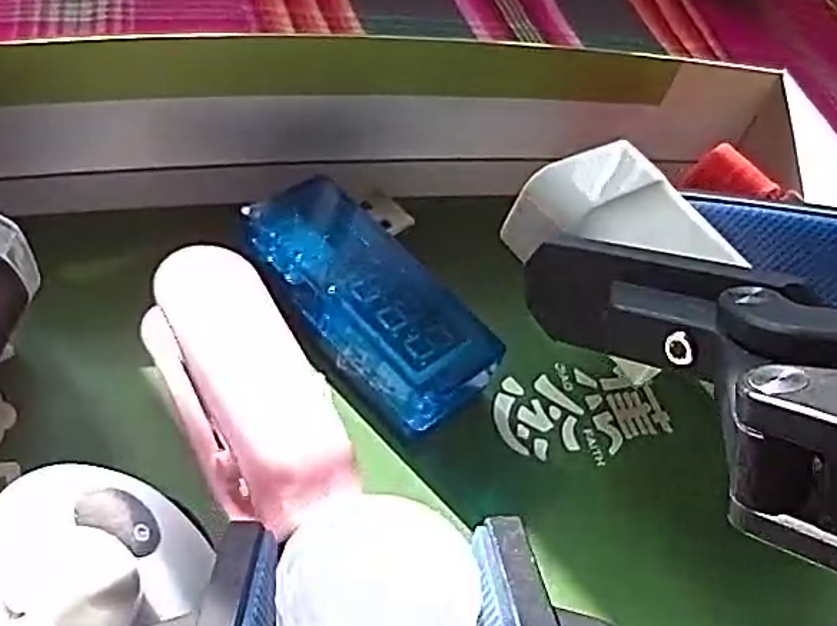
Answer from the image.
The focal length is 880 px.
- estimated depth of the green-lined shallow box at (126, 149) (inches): 6.9
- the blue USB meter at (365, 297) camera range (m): 0.158
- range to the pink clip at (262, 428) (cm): 12.7
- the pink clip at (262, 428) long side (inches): 1.8
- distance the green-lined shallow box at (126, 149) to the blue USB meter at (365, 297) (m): 0.061
